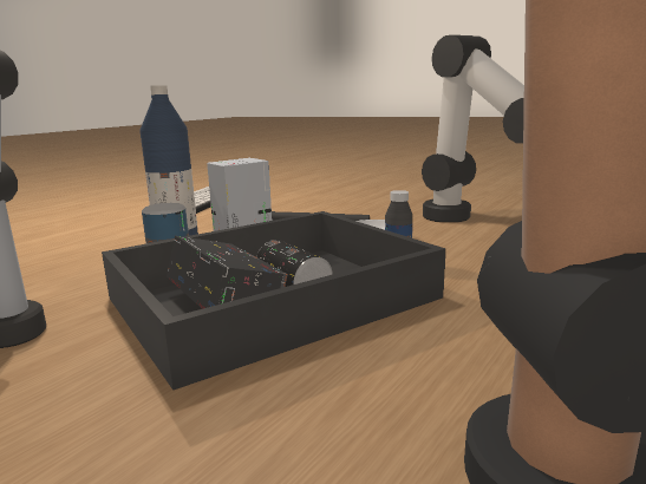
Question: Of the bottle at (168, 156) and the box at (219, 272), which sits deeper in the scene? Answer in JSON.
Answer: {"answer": "bottle"}

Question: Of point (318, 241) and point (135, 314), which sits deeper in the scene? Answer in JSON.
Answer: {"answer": "point (318, 241)"}

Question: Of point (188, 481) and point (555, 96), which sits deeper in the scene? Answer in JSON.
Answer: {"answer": "point (188, 481)"}

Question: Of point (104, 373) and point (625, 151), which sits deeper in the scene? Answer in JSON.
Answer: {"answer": "point (104, 373)"}

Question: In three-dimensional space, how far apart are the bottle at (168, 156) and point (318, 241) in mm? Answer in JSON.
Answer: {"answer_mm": 321}

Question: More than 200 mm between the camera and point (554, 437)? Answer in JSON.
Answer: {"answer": true}

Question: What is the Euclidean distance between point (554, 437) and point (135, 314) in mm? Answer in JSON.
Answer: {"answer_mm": 467}

